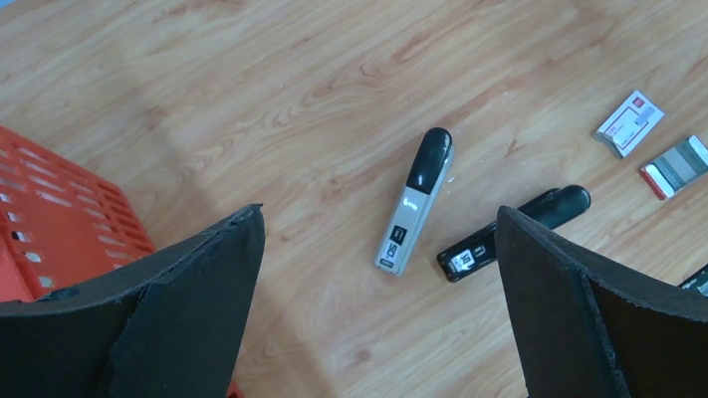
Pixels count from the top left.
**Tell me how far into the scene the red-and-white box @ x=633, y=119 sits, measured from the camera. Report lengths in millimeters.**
~450 millimeters

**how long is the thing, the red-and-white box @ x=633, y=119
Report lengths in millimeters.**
~68 millimeters

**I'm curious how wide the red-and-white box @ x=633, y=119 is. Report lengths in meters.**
~0.039 meters

